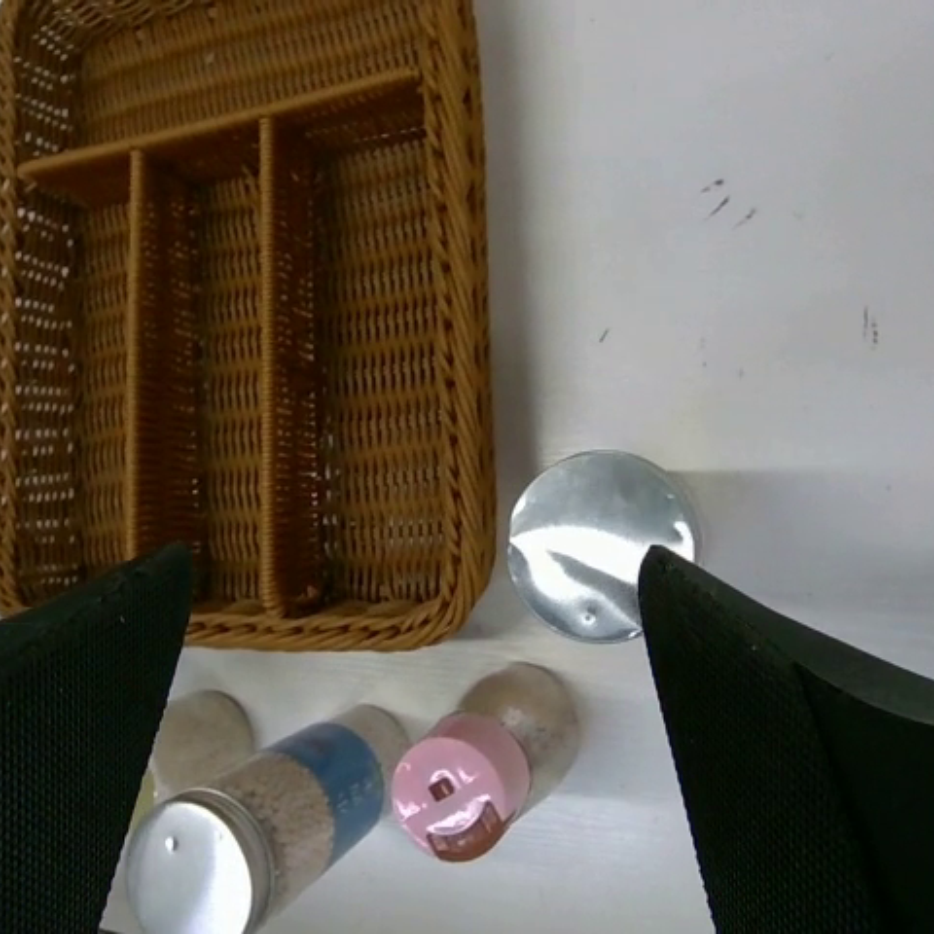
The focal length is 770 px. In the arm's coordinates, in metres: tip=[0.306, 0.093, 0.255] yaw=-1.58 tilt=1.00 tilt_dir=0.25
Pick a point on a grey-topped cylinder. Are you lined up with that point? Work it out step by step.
Grey-topped cylinder: at (596, 510)
Spot straight below the gripper: (535, 547)
Error right in the picture ≈ 0.018 m
Error up in the picture ≈ 0.011 m
Picture right, in the arm's axes = (cos(yaw), sin(yaw)) = (cos(-1.58), sin(-1.58)) = (-0.009, -1.000)
Picture up, in the arm's axes = (-sin(yaw), cos(yaw)) = (1.000, -0.009)
Move = error right × picture right + error up × picture up = 0.018 × (-0.009, -1.000) + 0.011 × (1.000, -0.009) = (0.011, -0.018) m
New position = tip + move = (0.306, 0.093) + (0.011, -0.018) = (0.317, 0.075) m
Length of the move = √(0.011² + (-0.018)²) = 0.021 m
Lined up (within 0.02 m)? 0.021 ≥ 0.02, so no
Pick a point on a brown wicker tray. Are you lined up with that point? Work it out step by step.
Brown wicker tray: at (238, 359)
Spot straight below the gripper: (535, 547)
Error right in the picture ≈ -0.213 m
Error up in the picture ≈ 0.103 m
Picture right, in the arm's axes = (cos(yaw), sin(yaw)) = (cos(-1.58), sin(-1.58)) = (-0.009, -1.000)
Picture up, in the arm's axes = (-sin(yaw), cos(yaw)) = (1.000, -0.009)
Move = error right × picture right + error up × picture up = -0.213 × (-0.009, -1.000) + 0.103 × (1.000, -0.009) = (0.105, 0.212) m
New position = tip + move = (0.306, 0.093) + (0.105, 0.212) = (0.411, 0.305) m
Length of the move = √(0.105² + 0.212²) = 0.237 m
Lined up (within 0.02 m)? 0.237 ≥ 0.02, so no
